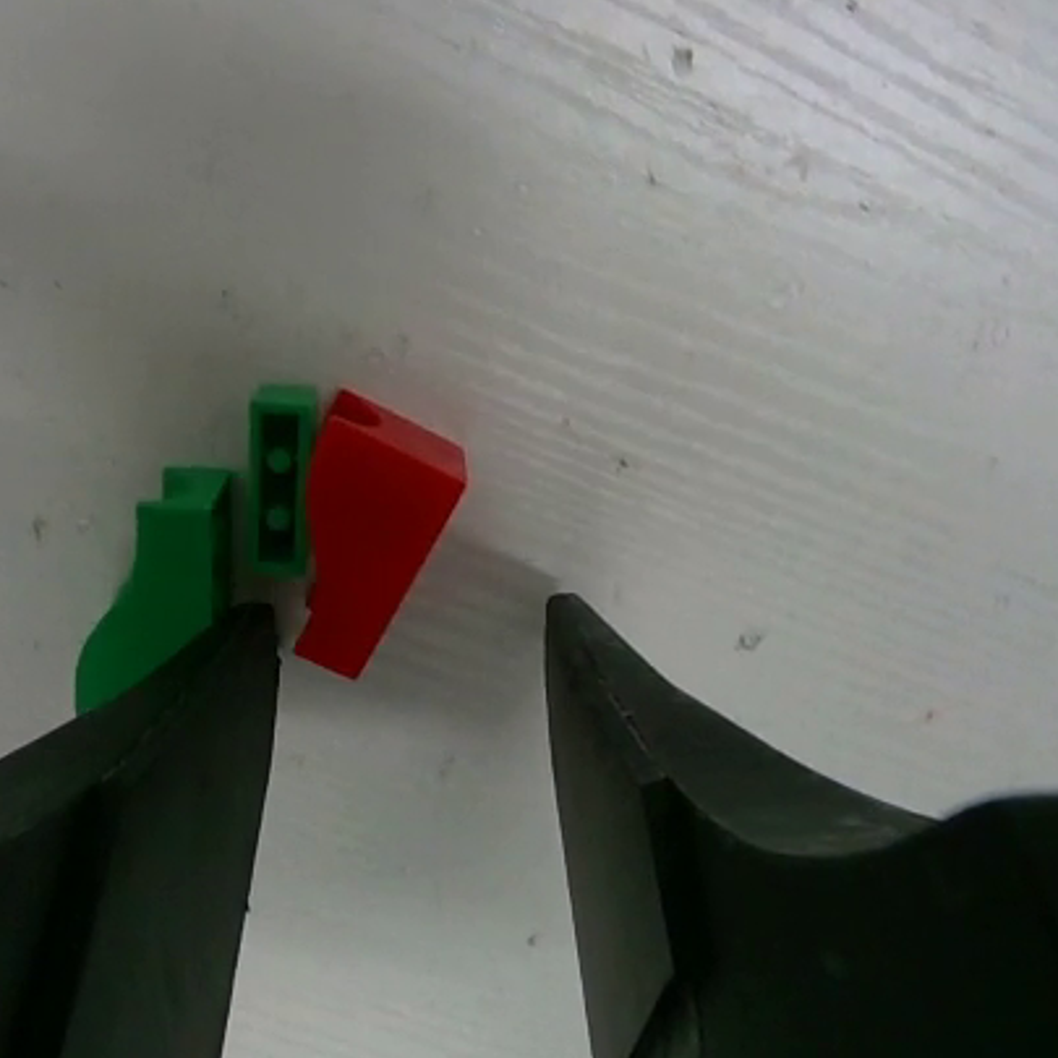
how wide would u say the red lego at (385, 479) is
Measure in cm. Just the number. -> 1.6
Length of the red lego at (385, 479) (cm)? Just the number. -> 3.4
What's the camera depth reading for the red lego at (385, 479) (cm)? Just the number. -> 13.1
